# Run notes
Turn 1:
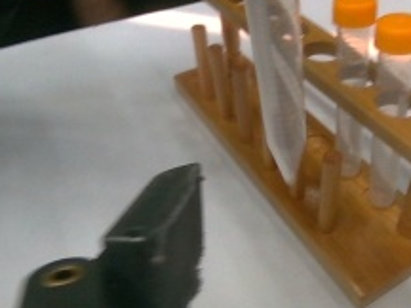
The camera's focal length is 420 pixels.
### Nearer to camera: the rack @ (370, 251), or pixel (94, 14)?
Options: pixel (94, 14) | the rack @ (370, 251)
the rack @ (370, 251)

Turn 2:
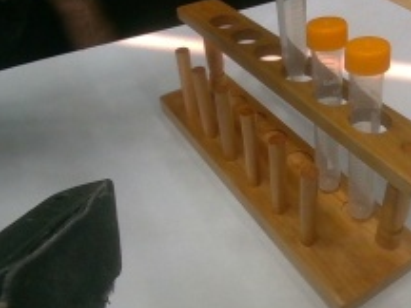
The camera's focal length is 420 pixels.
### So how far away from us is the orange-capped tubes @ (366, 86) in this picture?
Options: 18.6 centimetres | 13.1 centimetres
18.6 centimetres

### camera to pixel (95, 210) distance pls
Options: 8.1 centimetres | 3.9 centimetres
8.1 centimetres

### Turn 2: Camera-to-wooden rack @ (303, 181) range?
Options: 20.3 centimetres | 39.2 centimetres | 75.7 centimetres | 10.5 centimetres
20.3 centimetres

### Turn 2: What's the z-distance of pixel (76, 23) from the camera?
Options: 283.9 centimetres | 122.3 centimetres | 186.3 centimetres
122.3 centimetres

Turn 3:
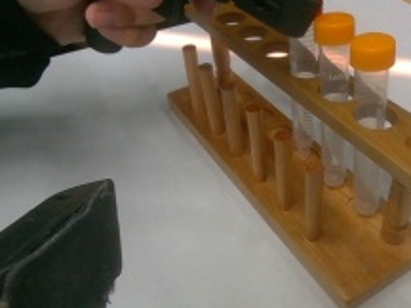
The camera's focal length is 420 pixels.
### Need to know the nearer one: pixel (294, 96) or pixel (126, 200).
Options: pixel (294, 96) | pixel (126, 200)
pixel (294, 96)

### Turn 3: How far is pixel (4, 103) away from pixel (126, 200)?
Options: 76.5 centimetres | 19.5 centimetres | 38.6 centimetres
19.5 centimetres

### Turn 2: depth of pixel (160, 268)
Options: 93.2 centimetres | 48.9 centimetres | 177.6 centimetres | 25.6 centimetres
25.6 centimetres

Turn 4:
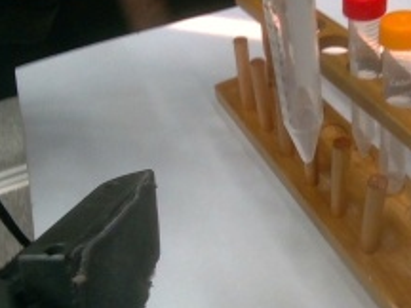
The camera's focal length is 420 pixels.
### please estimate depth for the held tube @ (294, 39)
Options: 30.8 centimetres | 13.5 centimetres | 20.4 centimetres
13.5 centimetres

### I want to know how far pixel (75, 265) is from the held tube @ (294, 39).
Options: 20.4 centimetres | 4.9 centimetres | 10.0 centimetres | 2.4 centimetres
10.0 centimetres

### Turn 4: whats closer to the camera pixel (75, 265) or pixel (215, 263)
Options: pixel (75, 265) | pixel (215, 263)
pixel (75, 265)

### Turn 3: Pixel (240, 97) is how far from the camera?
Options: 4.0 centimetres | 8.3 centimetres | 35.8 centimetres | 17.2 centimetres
35.8 centimetres

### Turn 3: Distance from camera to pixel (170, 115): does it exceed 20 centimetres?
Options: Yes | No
Yes

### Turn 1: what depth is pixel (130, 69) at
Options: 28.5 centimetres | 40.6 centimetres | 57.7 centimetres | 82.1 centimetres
40.6 centimetres

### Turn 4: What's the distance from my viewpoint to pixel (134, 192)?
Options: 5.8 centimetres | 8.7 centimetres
8.7 centimetres

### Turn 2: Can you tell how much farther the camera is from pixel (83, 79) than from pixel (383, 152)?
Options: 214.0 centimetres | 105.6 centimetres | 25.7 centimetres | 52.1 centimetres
25.7 centimetres

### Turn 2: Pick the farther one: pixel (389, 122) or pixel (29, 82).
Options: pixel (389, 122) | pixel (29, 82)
pixel (29, 82)

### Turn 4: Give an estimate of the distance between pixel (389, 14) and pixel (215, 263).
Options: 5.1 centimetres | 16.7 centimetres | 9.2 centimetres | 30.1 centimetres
16.7 centimetres

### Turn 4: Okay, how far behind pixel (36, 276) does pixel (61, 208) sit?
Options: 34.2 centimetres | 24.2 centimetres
24.2 centimetres

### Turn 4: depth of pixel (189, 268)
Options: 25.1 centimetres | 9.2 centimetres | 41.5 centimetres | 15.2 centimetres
25.1 centimetres

